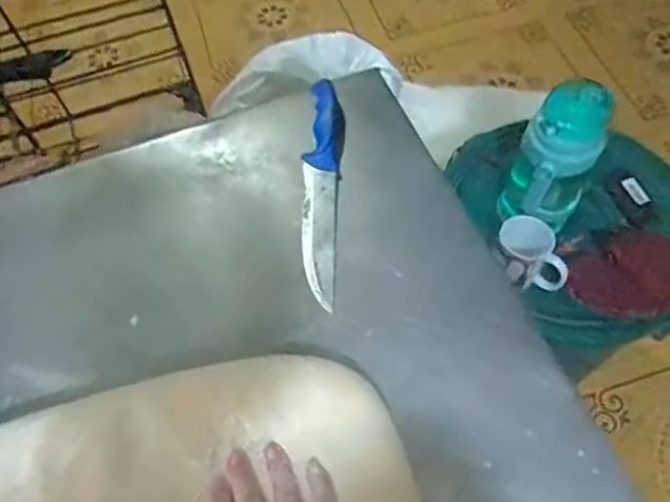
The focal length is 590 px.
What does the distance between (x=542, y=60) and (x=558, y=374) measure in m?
1.516

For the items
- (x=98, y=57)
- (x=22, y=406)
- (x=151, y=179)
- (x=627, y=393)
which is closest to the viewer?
(x=22, y=406)

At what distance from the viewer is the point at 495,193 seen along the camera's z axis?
102.1 cm

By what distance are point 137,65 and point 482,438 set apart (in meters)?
1.621

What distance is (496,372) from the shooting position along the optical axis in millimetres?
588

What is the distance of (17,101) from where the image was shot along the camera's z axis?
5.109 ft

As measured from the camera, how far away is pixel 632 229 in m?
1.001

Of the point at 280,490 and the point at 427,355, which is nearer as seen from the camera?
the point at 280,490

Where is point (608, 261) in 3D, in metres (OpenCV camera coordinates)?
(0.461, 0.017, 1.005)

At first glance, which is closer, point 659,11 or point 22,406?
point 22,406

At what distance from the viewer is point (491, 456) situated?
1.814 ft

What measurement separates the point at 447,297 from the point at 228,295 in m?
0.241

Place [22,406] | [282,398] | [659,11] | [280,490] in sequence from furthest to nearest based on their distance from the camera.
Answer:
[659,11]
[22,406]
[282,398]
[280,490]

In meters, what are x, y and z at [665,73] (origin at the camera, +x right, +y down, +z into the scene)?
(0.990, -0.533, 1.784)

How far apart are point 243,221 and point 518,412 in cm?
36.1

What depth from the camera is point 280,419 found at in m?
0.517

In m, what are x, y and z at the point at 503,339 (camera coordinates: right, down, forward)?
(0.171, 0.089, 0.602)

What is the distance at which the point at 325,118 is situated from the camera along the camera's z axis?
2.444ft

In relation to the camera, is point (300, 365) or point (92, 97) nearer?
point (300, 365)

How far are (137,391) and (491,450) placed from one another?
1.089 feet

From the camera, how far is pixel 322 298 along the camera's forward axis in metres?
0.646

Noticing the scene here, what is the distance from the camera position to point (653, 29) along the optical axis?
1.890 metres

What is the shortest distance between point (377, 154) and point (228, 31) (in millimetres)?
1484
